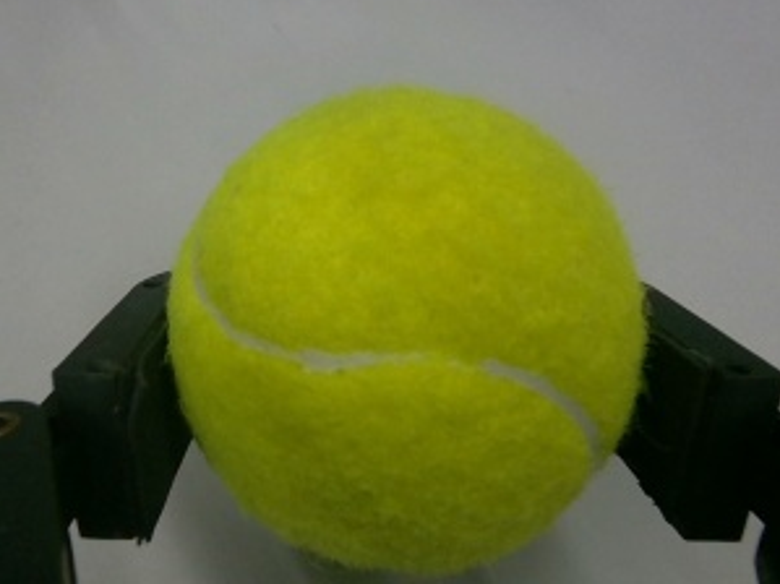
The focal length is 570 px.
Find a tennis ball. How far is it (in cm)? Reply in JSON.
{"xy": [408, 321], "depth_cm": 5.6}
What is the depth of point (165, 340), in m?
0.078
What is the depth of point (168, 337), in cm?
7.2
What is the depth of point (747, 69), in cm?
17.2
